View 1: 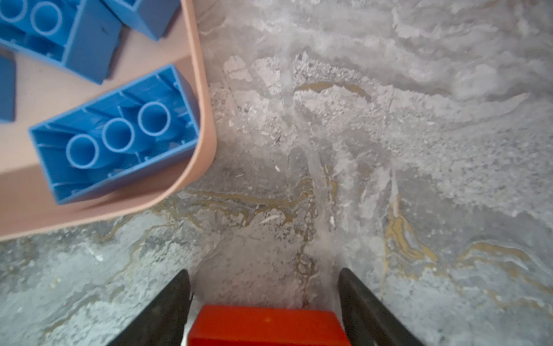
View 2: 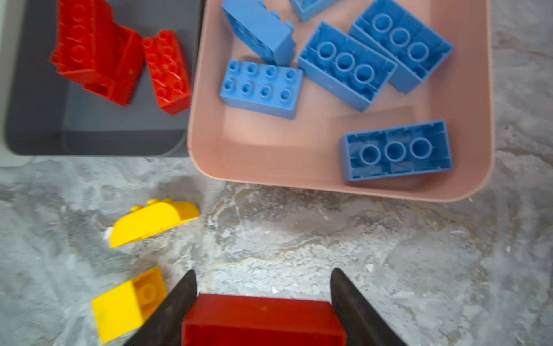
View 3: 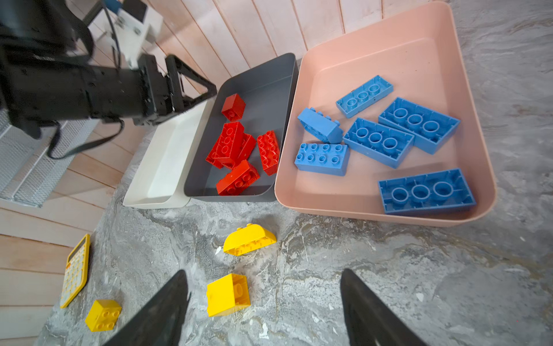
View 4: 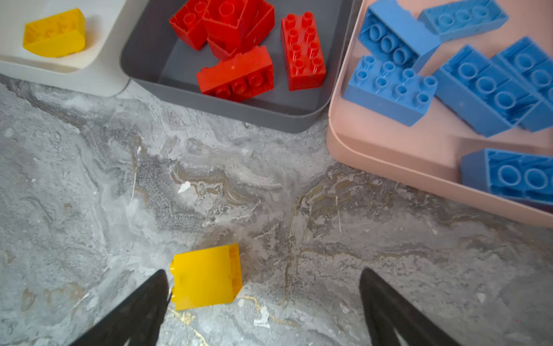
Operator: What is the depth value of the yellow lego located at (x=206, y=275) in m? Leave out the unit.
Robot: 0.126
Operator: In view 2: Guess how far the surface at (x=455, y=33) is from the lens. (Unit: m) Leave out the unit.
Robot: 0.134
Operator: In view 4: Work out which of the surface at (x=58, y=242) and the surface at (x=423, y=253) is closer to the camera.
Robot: surface at (x=423, y=253)
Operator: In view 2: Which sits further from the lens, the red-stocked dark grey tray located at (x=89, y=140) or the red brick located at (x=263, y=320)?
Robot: red-stocked dark grey tray
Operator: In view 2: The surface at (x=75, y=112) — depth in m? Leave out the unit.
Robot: 0.210
